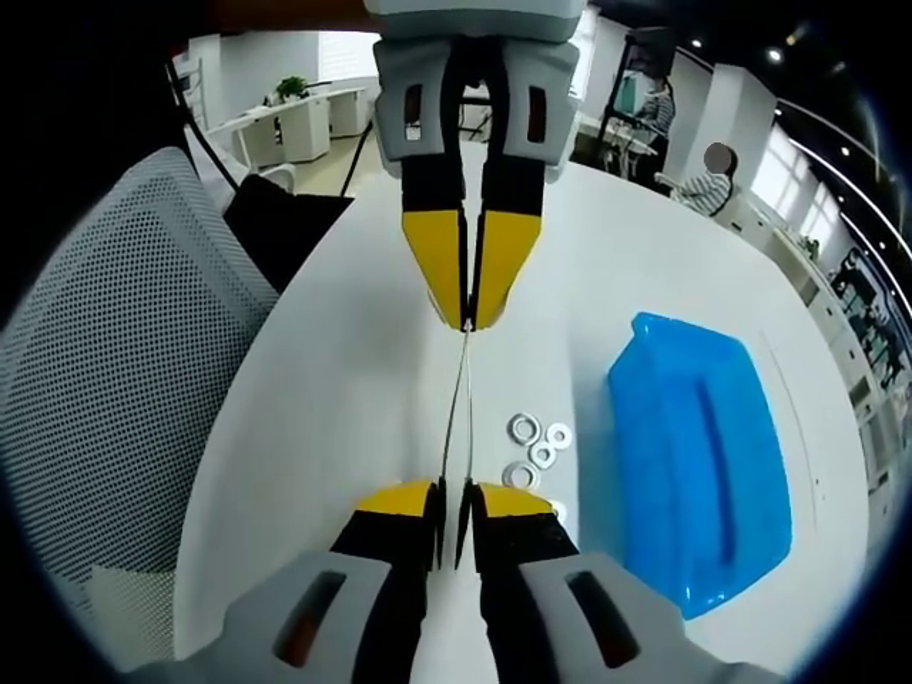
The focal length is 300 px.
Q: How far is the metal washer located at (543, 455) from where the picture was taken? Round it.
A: 15 cm
